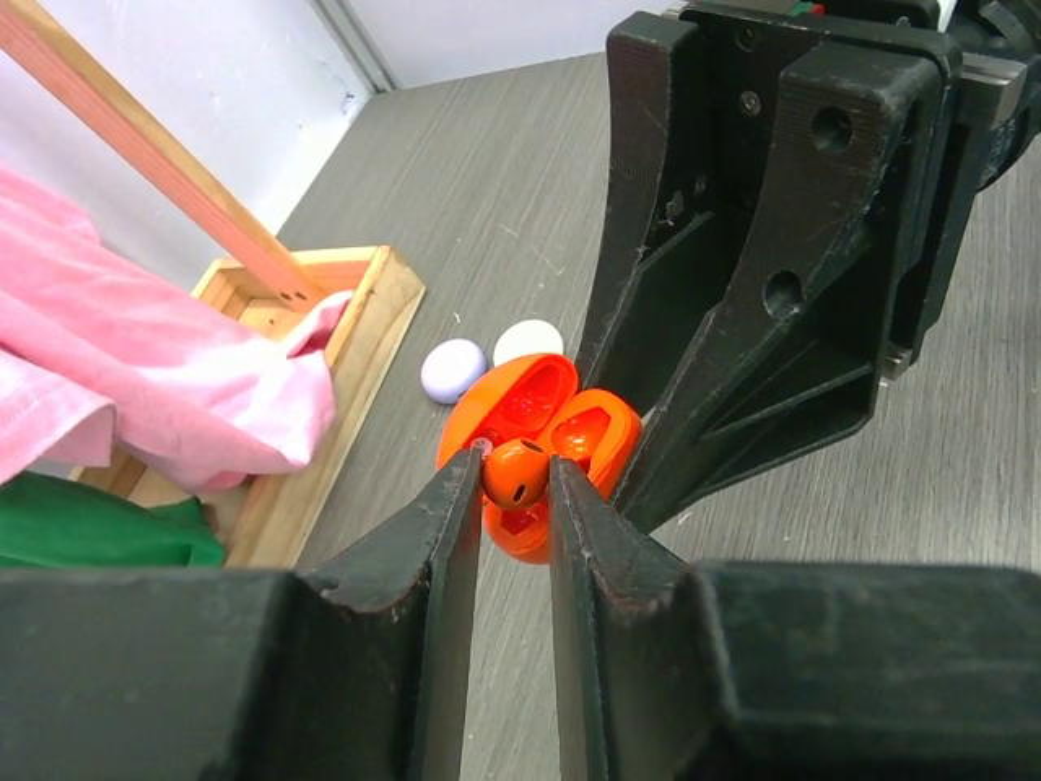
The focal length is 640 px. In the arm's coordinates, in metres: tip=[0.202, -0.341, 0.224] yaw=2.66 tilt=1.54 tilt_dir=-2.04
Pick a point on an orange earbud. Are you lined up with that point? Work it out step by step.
Orange earbud: at (514, 475)
Going straight down, the gripper lands at: (511, 466)
Offset right in the image ≈ 0.004 m
Offset up in the image ≈ -0.008 m
Image right, in the arm's axes = (cos(yaw), sin(yaw)) = (cos(2.66), sin(2.66)) = (-0.886, 0.463)
Image up, in the arm's axes = (-sin(yaw), cos(yaw)) = (-0.463, -0.886)
Move = offset right × image right + offset up × image up = 0.004 × (-0.886, 0.463) + (-0.008) × (-0.463, -0.886) = (0.000, 0.009) m
Goal = tip + move = (0.202, -0.341) + (0.000, 0.009) = (0.202, -0.332) m
Length of the move = √(0.000² + 0.009²) = 0.009 m
Lined up (within 0.02 m)? 0.009 < 0.02, so yes
